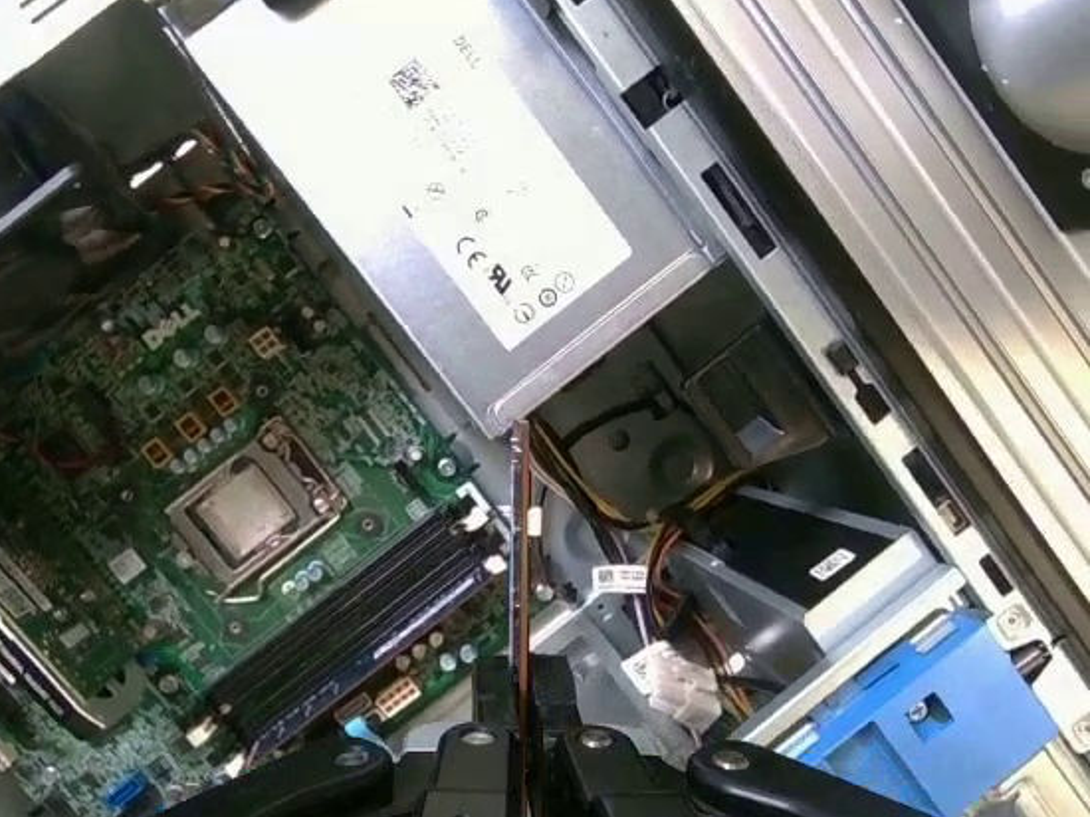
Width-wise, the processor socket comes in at seven centimetres.
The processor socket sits thirty-four centimetres from the camera.
